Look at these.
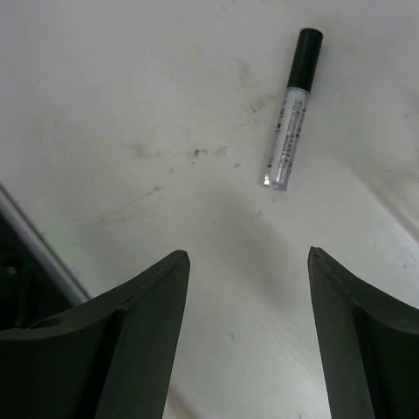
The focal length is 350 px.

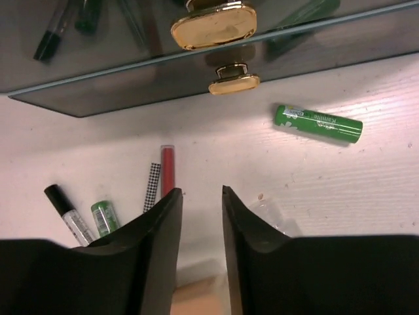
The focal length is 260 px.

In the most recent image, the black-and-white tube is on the left.
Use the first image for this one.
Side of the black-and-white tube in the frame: right.
